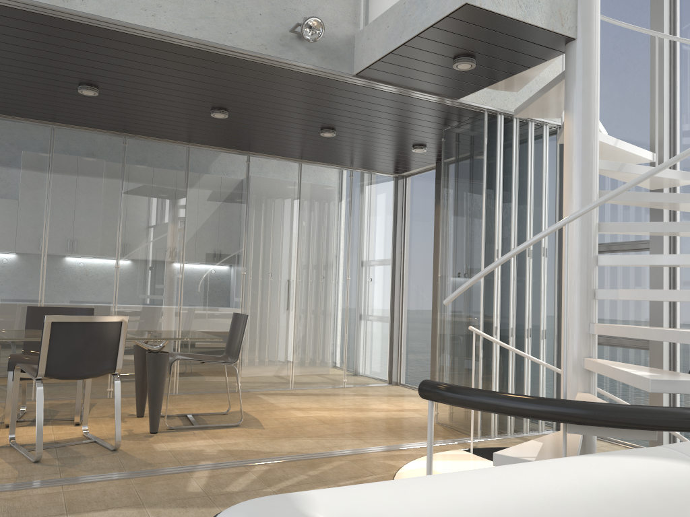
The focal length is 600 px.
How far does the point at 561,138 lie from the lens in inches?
176

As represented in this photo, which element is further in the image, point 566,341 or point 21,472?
point 21,472

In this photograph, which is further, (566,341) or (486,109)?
(486,109)

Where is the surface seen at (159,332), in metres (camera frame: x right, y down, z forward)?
(-1.58, 0.63, 5.08)

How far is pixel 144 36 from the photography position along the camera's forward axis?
3.73 m

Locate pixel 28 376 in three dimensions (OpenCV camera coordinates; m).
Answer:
(-2.23, 0.83, 4.21)

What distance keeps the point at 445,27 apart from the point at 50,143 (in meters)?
4.23

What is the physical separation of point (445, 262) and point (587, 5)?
2423mm

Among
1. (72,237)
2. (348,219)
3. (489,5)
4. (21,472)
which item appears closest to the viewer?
(489,5)

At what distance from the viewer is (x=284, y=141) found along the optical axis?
6.24 m

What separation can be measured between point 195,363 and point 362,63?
378 cm

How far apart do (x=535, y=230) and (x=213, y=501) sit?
3502 millimetres

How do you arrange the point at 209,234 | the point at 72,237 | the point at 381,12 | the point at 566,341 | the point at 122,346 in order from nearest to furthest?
the point at 566,341, the point at 122,346, the point at 381,12, the point at 72,237, the point at 209,234

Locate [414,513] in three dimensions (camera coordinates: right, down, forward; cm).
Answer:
(13, 50, 116)

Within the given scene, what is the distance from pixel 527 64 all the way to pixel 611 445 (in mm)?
3013

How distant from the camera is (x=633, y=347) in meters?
4.72

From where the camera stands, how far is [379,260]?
7.57m

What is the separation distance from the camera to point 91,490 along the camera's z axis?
10.7 ft

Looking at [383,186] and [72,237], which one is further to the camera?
[383,186]

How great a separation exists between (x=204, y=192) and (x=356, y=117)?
2.14 meters

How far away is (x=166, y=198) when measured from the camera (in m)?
6.37

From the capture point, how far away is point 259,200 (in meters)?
6.82

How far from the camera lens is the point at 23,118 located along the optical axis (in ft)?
18.8
